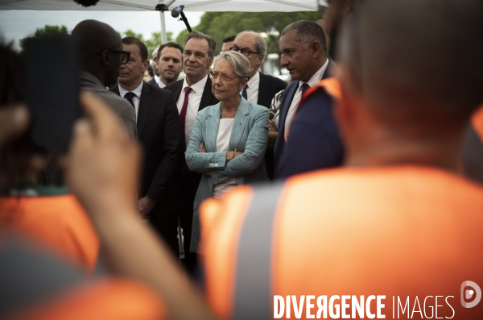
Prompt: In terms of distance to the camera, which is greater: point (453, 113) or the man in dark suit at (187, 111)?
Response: The man in dark suit at (187, 111)

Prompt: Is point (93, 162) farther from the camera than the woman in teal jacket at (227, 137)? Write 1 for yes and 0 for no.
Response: 0

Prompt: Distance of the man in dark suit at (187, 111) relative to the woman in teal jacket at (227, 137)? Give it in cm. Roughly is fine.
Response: About 43 centimetres

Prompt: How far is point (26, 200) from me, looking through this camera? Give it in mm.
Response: About 1656 millimetres

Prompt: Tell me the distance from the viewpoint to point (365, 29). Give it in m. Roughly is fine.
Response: About 1.67 metres

